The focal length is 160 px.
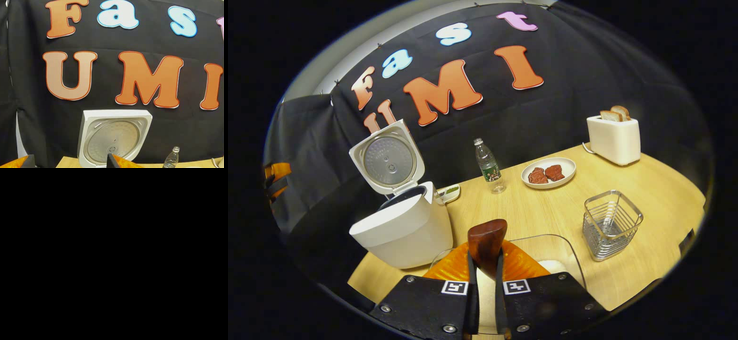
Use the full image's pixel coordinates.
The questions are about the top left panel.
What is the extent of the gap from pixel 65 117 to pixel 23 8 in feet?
2.91

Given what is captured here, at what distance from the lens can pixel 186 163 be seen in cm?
74.4

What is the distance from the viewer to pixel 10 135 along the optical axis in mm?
740

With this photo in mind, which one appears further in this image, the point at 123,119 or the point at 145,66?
the point at 145,66

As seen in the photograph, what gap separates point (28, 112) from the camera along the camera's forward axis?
0.86 meters

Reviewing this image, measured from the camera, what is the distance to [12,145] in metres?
0.75

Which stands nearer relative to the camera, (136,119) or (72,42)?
(136,119)

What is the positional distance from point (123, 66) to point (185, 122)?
509 mm

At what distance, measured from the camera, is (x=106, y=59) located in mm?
792

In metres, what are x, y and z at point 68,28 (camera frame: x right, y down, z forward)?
(-0.225, -0.361, 0.794)

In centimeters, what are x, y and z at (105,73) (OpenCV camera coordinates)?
(-3.3, -6.3, 79.6)

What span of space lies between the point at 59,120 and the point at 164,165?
659 mm

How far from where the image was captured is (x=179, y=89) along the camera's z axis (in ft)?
2.62

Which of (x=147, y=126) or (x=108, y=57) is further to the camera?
(x=108, y=57)

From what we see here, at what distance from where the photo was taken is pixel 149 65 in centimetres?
79.1

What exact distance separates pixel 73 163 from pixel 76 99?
0.42m

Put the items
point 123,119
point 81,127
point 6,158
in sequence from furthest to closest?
point 6,158, point 123,119, point 81,127

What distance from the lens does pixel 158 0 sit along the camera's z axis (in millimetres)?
791

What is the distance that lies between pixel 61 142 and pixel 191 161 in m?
0.89

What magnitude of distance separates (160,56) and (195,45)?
26.2cm

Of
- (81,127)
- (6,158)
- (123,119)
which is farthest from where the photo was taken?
(6,158)

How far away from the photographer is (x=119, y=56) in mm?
785

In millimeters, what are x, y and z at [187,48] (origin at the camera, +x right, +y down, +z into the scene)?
(451, -233, 794)
